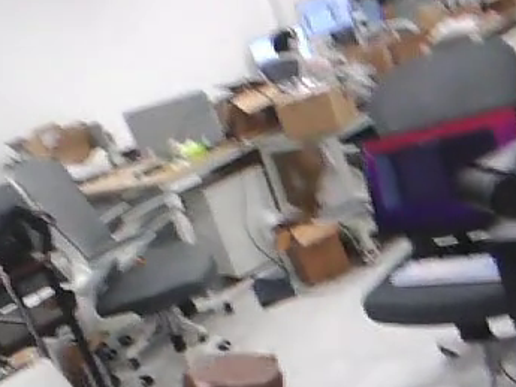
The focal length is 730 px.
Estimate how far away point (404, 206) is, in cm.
224.4
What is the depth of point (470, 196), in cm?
116.0
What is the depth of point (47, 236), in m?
2.285
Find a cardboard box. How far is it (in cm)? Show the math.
Pixel: (311, 245)
Edges: (303, 224), (322, 281)
Span in pixels = √((322 − 303)² + (281 − 224)²) = 60 px
True span ≈ 30.1 cm
Distance = focal length × true span ÷ span in pixels = 730 × 30.1 ÷ 60 = 366.2 cm
